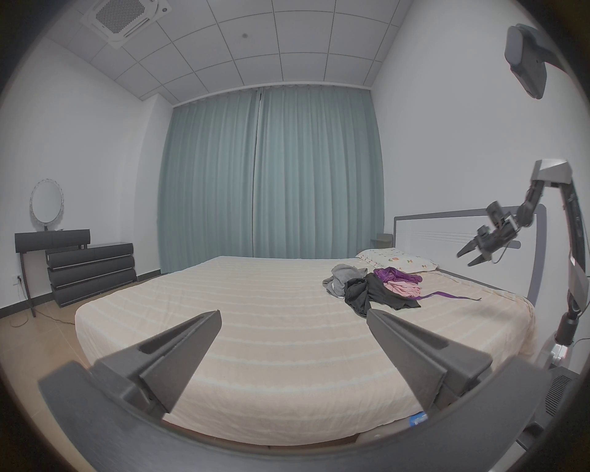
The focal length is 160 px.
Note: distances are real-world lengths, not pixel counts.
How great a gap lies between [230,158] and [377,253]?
211.0cm

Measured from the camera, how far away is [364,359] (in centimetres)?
32.2

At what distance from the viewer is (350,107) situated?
183.4 cm

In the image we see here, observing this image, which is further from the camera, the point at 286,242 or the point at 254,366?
the point at 286,242

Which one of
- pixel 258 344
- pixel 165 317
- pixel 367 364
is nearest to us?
pixel 367 364

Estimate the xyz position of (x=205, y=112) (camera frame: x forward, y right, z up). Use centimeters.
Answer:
(191.5, -141.1, 194.2)

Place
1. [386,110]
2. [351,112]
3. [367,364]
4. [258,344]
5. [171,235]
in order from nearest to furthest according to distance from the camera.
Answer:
[367,364] < [258,344] < [386,110] < [351,112] < [171,235]

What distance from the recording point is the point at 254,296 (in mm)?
710

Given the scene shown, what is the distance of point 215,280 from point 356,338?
82.1cm

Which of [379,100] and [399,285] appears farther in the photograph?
[379,100]

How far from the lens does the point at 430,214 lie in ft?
3.474

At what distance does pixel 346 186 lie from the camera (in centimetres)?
191.3

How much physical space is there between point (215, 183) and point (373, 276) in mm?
2128

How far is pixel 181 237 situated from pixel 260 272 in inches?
66.75

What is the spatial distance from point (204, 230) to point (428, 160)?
2638 millimetres

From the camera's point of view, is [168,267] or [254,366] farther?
[168,267]

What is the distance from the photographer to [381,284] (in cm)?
66.7

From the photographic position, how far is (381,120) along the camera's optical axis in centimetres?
170.5

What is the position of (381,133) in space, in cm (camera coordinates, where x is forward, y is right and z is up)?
(176.1, 118.0, 139.3)

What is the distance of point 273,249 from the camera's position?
6.527ft

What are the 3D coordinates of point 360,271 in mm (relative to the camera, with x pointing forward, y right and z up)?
(874, 387, -209)

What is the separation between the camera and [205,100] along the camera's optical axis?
190.5 cm

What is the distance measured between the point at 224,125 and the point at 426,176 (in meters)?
2.568
